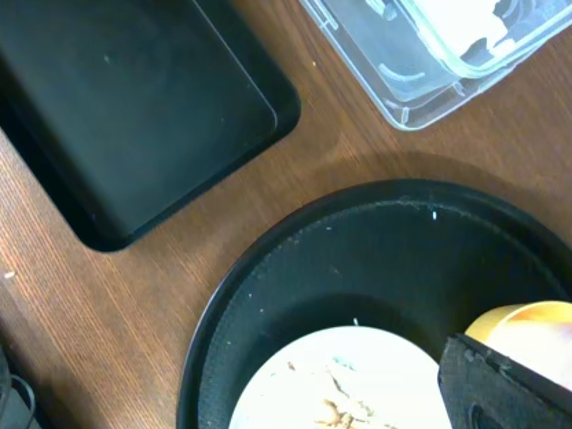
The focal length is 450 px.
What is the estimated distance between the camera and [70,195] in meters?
0.327

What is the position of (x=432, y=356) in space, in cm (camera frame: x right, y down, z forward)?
(11.8, 11.6, 38.4)

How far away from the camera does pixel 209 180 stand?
1.156 ft

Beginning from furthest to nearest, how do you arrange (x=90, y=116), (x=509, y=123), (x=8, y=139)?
(x=509, y=123) → (x=90, y=116) → (x=8, y=139)

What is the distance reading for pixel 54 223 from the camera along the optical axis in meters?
0.328

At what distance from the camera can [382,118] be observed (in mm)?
386

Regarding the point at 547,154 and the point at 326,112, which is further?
the point at 547,154

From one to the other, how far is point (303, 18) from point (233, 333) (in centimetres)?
26.5

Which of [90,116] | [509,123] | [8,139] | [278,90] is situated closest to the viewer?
[8,139]

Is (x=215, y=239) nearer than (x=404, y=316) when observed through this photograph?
Yes

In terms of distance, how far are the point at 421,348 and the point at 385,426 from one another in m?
0.068

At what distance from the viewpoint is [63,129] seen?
1.080 feet

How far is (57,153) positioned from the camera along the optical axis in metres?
0.327

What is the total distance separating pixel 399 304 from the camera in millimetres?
380

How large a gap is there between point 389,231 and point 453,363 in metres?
0.287

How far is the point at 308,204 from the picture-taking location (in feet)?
1.176

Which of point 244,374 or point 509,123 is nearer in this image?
point 244,374

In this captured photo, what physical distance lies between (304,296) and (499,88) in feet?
0.815

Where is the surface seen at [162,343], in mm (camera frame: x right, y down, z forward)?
(-96, 101, 342)

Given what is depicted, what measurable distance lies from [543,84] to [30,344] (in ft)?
1.579

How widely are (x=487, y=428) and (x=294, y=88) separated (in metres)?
0.312

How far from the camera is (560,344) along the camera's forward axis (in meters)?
0.311

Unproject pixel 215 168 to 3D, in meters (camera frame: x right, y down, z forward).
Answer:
(-0.057, -0.037, 0.353)
